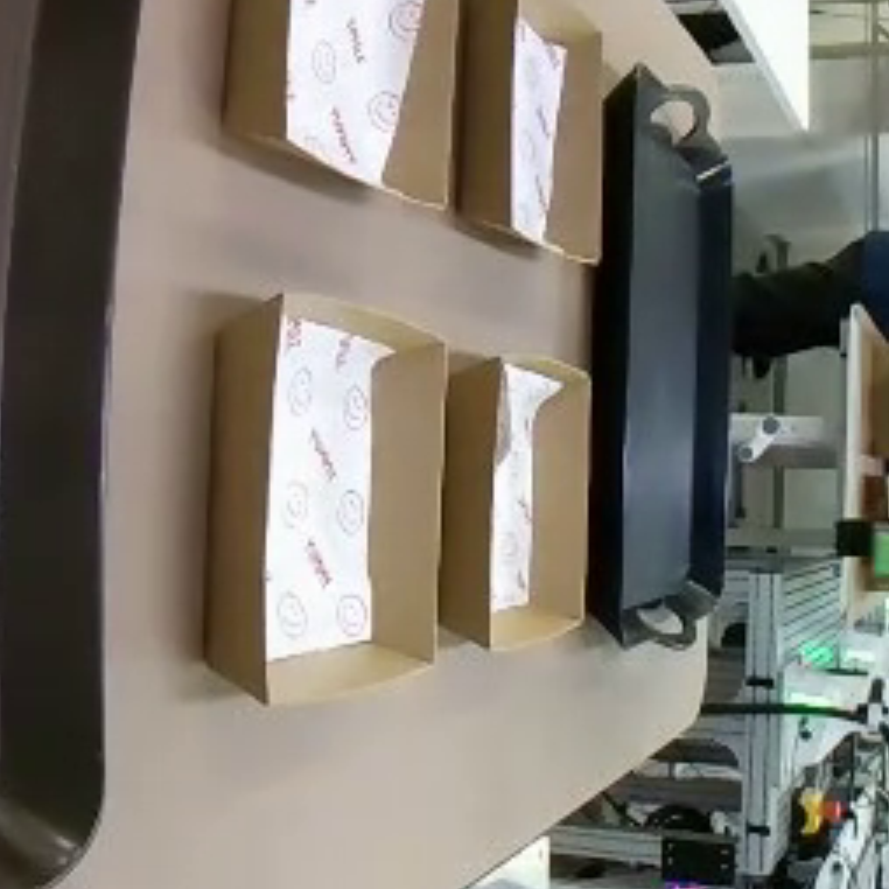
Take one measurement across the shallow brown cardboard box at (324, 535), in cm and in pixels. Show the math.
True size ≈ 15.6 cm
Endpoints: (318, 696), (333, 301)
Size in the image = √((333 − 318)² + (696 − 301)²) = 395 px
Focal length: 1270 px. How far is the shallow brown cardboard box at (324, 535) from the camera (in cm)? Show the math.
Distance = focal length × true size / size in the image = 1270 × 15.6 / 395 = 50.2 cm
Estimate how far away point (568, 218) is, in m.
0.75
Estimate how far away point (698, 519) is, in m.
1.05
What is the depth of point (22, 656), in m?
0.33
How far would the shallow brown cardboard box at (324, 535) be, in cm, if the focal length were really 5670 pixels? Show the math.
Distance = focal length × true size / size in the image = 5670 × 15.6 / 395 = 223.9 cm
